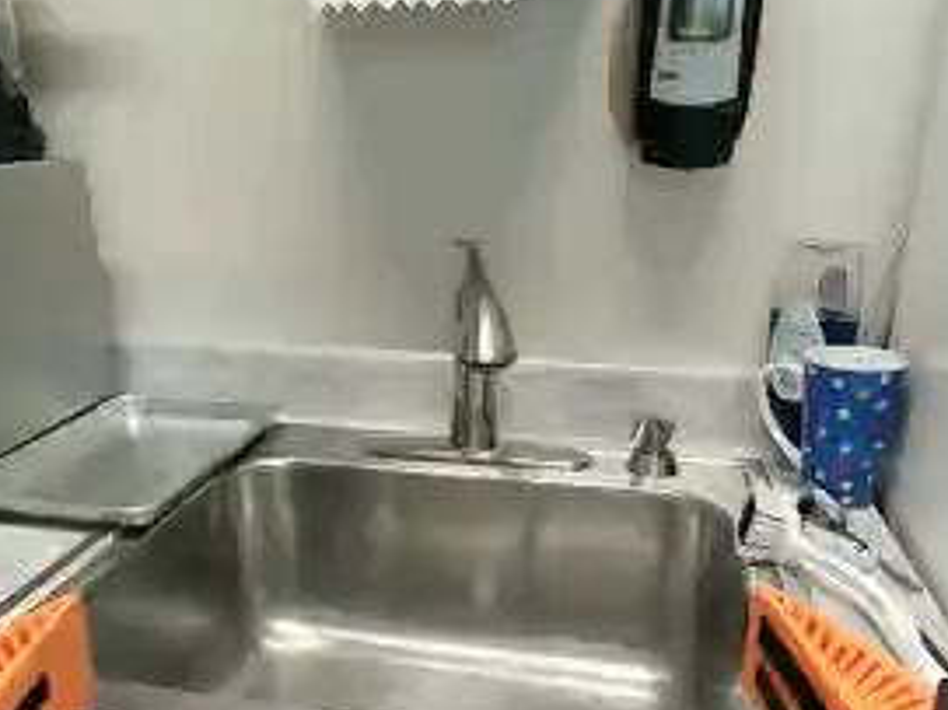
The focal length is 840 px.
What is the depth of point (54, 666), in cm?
16.7
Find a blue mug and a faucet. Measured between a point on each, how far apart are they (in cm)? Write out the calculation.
Blue mug: pixel (848, 382), depth ~ 75.8 cm
Faucet: pixel (484, 323), depth ~ 91.0 cm
Gap across the image ~ 32.5 cm
Depth gap = 91.0 - 75.8 = 15.2 cm
Distance = sqrt(gap across the image**2 + depth gap**2) = sqrt(32.5**2 + 15.2**2) = 35.9 cm
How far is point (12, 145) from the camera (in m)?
0.92
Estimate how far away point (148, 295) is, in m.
1.10
